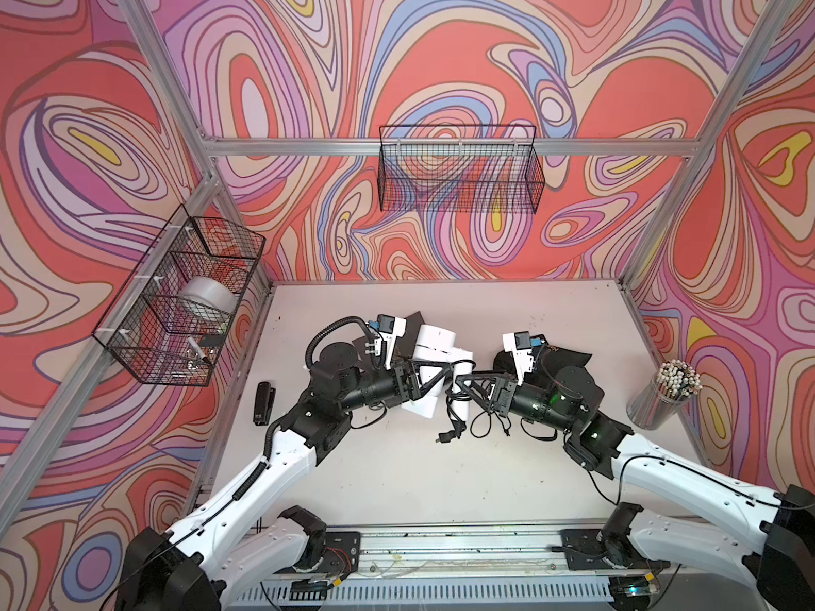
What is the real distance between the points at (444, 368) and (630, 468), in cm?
30.8
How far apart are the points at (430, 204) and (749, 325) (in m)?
0.795
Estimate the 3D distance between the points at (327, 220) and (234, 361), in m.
0.484
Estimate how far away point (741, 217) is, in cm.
81.0
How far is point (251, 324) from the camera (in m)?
1.173
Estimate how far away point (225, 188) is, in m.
0.981
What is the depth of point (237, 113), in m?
0.865
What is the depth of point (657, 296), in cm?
111.0
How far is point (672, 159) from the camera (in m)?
0.952
